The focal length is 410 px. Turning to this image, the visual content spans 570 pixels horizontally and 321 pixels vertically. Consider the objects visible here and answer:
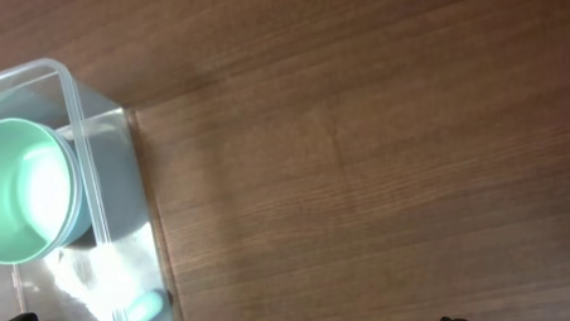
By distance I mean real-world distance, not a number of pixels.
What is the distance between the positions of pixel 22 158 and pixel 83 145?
0.441 ft

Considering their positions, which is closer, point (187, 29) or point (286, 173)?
point (286, 173)

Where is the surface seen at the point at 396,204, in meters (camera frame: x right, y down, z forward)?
(0.086, 0.034, 0.327)

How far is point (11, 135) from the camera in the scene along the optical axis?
0.333 metres

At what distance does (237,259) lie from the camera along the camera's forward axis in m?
0.343

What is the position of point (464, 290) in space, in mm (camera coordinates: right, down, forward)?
(134, 97, 312)

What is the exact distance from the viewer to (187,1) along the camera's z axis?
0.378 m

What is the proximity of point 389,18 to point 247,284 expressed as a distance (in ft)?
0.811

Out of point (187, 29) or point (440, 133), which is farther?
point (187, 29)

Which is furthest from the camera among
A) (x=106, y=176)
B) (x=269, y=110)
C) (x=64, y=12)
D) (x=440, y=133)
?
(x=64, y=12)

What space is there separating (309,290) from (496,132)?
187 millimetres

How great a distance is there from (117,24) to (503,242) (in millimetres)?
381

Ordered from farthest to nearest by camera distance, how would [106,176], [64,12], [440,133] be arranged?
[64,12] > [440,133] > [106,176]

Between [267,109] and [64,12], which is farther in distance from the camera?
[64,12]

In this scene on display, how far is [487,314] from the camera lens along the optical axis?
1.008 feet

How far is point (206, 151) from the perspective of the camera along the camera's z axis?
1.175 feet

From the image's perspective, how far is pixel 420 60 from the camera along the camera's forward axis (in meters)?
0.337

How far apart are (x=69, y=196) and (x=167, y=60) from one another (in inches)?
5.95

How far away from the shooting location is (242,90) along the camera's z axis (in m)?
0.359

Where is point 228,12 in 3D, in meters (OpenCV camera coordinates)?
(-0.051, -0.132, 0.370)

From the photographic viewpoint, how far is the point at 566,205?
0.308 meters

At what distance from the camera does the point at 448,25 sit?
13.25 inches

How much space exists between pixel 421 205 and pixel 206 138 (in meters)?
0.187
